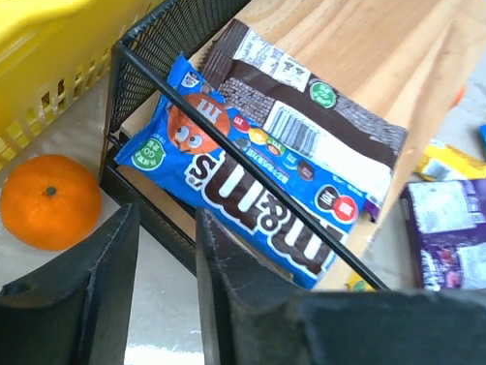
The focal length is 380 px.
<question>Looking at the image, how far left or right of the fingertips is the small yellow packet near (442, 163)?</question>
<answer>right 30.8 cm</answer>
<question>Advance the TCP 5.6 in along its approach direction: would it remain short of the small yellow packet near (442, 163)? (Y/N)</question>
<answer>Y</answer>
